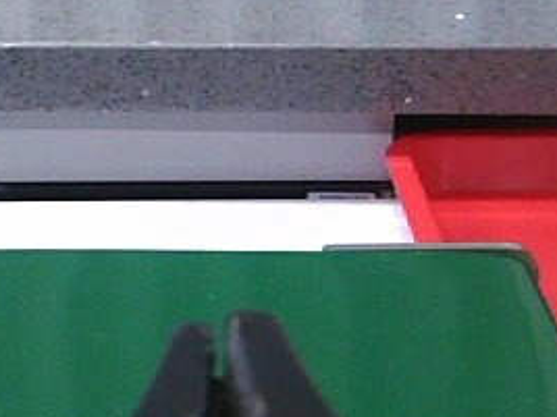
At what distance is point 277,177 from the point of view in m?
0.571

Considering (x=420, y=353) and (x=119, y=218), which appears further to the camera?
(x=119, y=218)

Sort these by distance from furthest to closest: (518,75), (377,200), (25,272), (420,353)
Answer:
(377,200) > (518,75) > (25,272) > (420,353)

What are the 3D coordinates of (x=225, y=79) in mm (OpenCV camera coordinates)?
(-27, -67, 523)

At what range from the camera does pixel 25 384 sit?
12.30 inches

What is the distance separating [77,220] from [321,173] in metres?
0.136

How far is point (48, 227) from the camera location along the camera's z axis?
0.534 meters

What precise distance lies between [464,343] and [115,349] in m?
0.112

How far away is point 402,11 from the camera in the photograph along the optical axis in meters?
0.568

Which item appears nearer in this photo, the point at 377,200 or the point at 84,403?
the point at 84,403

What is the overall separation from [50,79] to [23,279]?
0.614 ft

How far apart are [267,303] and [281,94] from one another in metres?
0.197

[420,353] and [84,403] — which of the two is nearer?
[84,403]

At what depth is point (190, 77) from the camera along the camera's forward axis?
1.715 feet

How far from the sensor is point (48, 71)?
20.50 inches

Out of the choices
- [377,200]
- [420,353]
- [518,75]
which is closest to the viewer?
[420,353]

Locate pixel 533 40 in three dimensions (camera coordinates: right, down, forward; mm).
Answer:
(129, -86, 521)

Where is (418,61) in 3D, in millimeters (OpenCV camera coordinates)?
(71, -75, 517)

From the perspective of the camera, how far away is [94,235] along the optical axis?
52.6 centimetres

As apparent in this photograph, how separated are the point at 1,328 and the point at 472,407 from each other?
0.152 meters

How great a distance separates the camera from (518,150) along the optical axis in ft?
1.795

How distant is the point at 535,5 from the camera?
1.888ft

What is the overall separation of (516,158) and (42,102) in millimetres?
253
